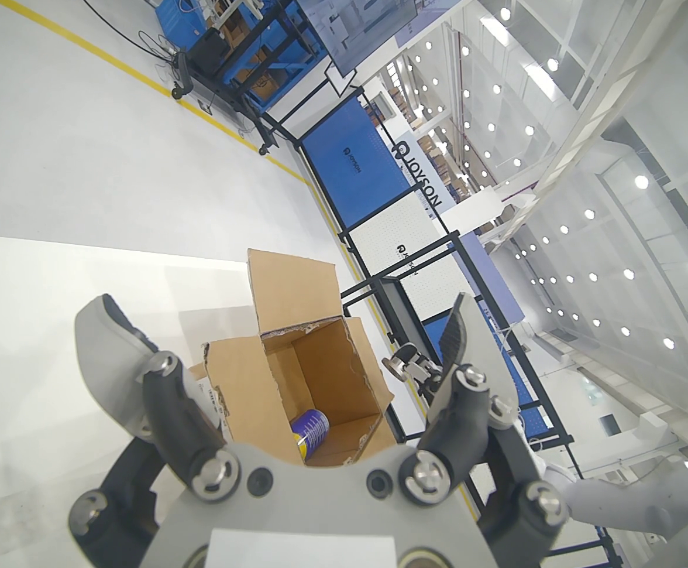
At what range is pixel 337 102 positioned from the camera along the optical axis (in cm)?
358.4

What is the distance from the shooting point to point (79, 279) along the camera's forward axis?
33.9 cm

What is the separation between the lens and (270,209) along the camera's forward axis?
2.378m

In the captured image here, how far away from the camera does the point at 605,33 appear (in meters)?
2.791

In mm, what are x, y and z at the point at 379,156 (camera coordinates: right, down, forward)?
(435, -1541, 3419)

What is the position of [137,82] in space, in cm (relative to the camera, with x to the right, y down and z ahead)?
(-130.6, -128.0, 159.4)

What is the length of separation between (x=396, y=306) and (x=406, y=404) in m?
2.108

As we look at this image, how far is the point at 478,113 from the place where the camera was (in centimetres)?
508.6

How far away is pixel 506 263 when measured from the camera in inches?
233.45

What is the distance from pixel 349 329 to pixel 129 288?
0.430m

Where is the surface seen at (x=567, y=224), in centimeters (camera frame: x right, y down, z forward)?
(392.2, -104.3, 505.1)

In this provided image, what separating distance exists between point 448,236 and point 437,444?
1.077m

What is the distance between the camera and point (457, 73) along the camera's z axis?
463.1 centimetres

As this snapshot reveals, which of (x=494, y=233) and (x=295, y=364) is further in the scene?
(x=494, y=233)

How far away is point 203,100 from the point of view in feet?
7.317

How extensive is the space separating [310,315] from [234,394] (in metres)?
0.247

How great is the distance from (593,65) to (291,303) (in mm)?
4769

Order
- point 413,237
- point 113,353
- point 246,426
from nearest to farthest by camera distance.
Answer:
point 113,353, point 246,426, point 413,237

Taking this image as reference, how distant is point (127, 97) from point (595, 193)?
18.828ft

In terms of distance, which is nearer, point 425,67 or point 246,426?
point 246,426

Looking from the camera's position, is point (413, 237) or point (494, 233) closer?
point (413, 237)

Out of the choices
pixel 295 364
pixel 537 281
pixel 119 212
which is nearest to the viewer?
pixel 295 364

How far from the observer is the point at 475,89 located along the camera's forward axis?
4738 mm
